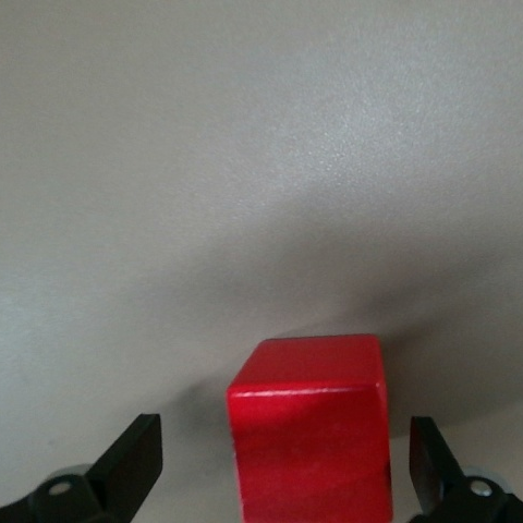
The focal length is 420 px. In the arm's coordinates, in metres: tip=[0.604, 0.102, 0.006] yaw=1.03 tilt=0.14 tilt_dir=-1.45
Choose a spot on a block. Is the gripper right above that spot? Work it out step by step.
Block: at (311, 426)
Spot straight below the gripper: (287, 425)
Gap right in the picture ≈ 0.013 m
Gap up in the picture ≈ 0.021 m
Picture right, in the arm's axes = (cos(yaw), sin(yaw)) = (cos(1.03), sin(1.03)) = (0.515, 0.857)
Picture up, in the arm's axes = (-sin(yaw), cos(yaw)) = (-0.857, 0.515)
Move = gap right × picture right + gap up × picture up = 0.013 × (0.515, 0.857) + 0.021 × (-0.857, 0.515) = (-0.011, 0.022) m
New position = tip + move = (0.604, 0.102) + (-0.011, 0.022) = (0.593, 0.124) m
Length of the move = √((-0.011)² + 0.022²) = 0.025 m
Lined up (within 0.02 m)? 0.025 ≥ 0.02, so no
